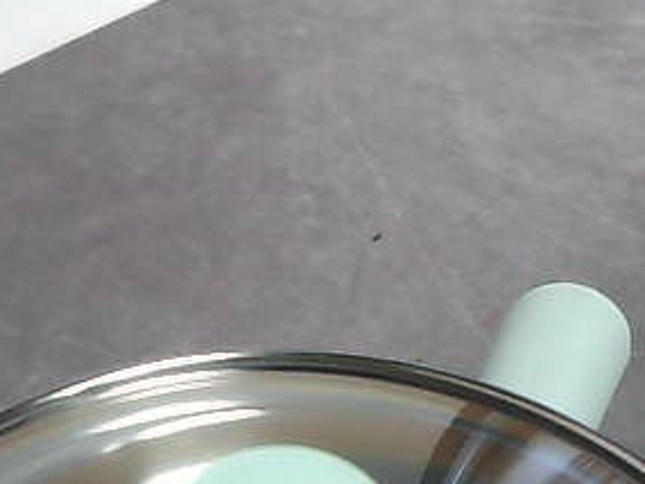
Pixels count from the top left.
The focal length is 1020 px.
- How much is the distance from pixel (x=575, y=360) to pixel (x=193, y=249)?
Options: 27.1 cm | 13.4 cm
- 27.1 cm
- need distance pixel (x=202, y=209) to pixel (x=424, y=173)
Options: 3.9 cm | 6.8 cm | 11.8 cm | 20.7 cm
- 11.8 cm
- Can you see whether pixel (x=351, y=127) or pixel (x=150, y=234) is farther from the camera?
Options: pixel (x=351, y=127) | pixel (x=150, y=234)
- pixel (x=351, y=127)
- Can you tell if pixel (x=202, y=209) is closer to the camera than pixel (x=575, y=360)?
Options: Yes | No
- No
